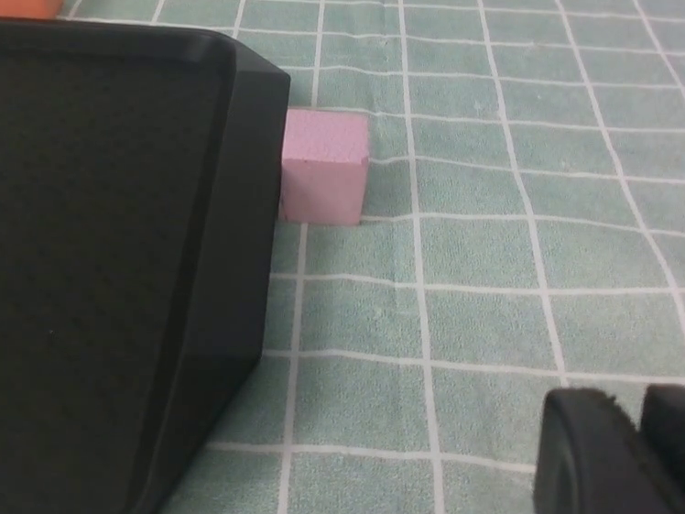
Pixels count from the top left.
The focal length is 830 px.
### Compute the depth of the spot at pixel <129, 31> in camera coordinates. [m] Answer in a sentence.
The camera sees the spot at pixel <129, 31> at a depth of 0.454m.

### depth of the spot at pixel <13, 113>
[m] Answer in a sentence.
Measured from the camera, the spot at pixel <13, 113> is 0.406m away.

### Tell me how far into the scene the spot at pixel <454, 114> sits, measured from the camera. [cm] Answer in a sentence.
Along the camera's viewing axis, the spot at pixel <454, 114> is 44.6cm out.

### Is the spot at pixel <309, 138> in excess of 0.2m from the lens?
yes

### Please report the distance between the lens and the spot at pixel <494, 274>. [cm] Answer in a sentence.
From where the picture was taken, the spot at pixel <494, 274> is about 35.1cm away.

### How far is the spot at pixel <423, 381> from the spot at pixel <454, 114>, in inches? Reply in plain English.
Straight-line distance, the spot at pixel <423, 381> to the spot at pixel <454, 114>: 7.4in.

